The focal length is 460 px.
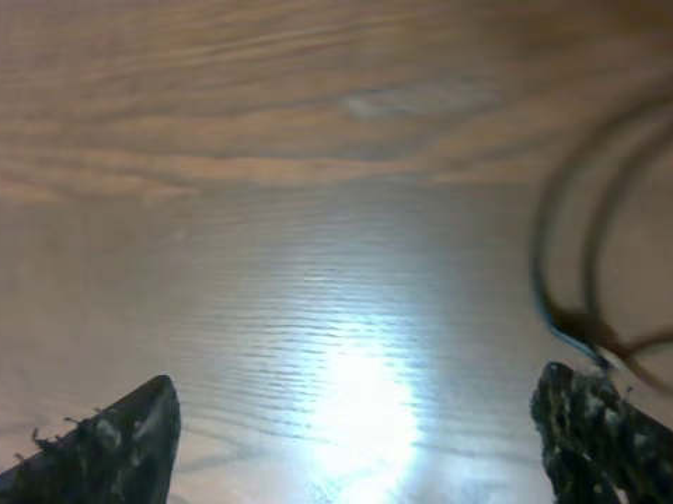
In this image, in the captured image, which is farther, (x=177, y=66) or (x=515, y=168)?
(x=177, y=66)

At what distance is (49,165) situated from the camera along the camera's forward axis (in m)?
0.323

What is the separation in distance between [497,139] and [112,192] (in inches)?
9.78

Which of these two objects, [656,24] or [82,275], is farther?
[82,275]

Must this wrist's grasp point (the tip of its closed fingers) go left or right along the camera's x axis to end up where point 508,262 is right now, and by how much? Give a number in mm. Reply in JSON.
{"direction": "right", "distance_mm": 91}

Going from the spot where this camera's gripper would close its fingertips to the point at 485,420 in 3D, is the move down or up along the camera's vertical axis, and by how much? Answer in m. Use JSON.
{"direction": "down", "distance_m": 0.064}

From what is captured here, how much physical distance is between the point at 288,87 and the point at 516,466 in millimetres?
258

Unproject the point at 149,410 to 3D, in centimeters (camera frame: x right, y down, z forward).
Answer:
(-3.5, 3.0, 8.5)

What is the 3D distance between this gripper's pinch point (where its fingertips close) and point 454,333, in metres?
0.178

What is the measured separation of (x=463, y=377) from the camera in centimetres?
26.3

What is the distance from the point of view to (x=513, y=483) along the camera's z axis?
0.266 m

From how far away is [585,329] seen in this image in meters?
0.238

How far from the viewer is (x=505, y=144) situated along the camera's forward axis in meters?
0.232

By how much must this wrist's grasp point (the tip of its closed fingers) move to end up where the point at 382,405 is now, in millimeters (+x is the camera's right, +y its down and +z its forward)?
(27, 61, 187)

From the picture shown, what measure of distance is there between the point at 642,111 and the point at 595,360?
128 mm

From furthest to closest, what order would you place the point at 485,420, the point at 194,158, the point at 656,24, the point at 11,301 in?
the point at 11,301 → the point at 194,158 → the point at 485,420 → the point at 656,24

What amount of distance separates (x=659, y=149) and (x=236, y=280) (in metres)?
0.244

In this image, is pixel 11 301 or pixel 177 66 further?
pixel 11 301

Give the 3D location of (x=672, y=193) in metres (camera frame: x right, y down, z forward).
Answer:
(0.162, -0.028, 0.214)

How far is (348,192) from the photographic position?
0.262 meters

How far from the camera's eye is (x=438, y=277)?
25.6cm

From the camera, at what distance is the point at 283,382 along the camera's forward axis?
30.0 centimetres

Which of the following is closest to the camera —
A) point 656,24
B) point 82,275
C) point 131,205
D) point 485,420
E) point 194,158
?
point 656,24

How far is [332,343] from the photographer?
0.931 ft

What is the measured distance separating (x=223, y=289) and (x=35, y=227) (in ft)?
0.523

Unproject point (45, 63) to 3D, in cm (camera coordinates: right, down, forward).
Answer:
(-19.6, -12.7, 30.7)

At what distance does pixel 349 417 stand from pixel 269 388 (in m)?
0.057
